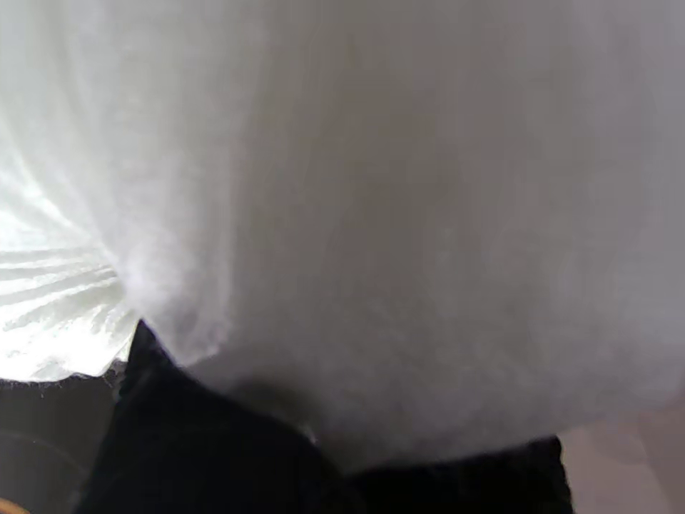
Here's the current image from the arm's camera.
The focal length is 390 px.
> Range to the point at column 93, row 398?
approximately 660mm
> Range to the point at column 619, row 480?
approximately 302mm
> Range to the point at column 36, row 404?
approximately 731mm
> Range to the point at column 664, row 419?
approximately 297mm
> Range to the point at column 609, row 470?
approximately 306mm
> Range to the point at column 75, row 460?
approximately 652mm
